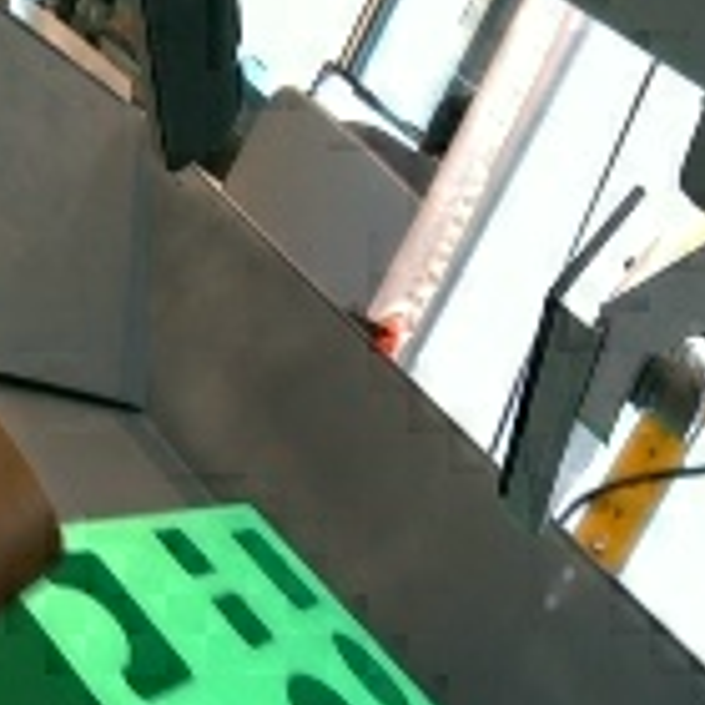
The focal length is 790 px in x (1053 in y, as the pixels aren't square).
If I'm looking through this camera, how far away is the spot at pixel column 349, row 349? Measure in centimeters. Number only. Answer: 60.8
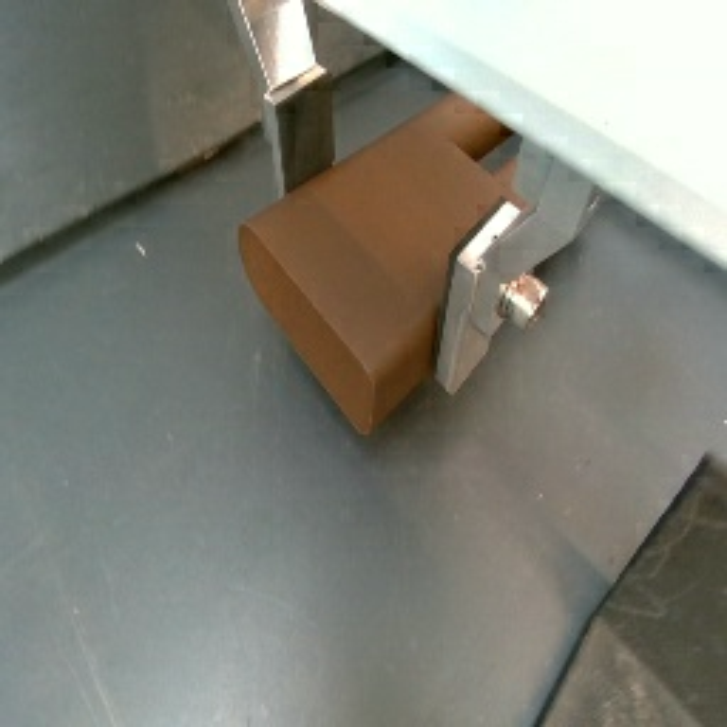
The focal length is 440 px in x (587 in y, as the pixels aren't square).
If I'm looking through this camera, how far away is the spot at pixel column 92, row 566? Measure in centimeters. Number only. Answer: 12.4
